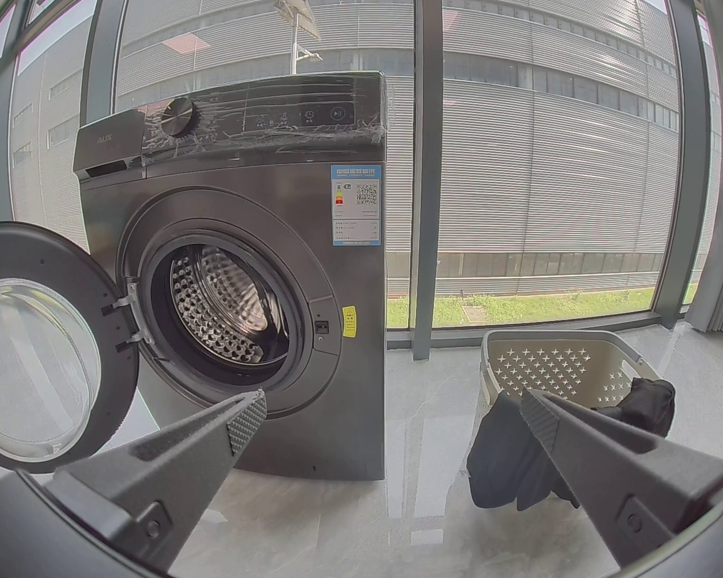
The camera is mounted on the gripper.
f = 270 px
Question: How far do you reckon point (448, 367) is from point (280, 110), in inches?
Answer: Roughly 40.3 in in a straight line.

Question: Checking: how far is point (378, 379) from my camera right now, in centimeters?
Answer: Its depth is about 47.2 cm.

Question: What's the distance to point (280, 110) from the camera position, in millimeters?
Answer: Roughly 308 mm from the viewpoint.

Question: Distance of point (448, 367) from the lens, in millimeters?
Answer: Its depth is about 1040 mm.

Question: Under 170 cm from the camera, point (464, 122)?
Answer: yes

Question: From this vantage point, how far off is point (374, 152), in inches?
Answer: 12.9 in from the camera.

